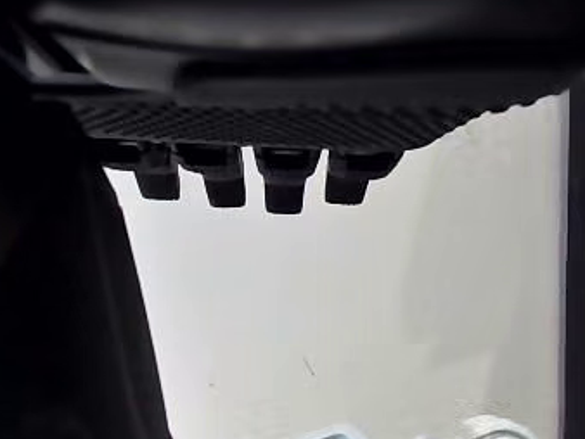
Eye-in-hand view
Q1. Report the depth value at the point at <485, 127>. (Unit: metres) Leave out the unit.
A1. 0.591

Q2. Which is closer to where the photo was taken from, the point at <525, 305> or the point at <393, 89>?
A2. point at <393, 89>

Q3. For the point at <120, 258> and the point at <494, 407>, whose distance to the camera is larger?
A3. point at <494, 407>

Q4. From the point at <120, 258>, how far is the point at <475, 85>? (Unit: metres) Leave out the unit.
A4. 0.050

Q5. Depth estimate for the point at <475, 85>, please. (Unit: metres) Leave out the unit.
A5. 0.064

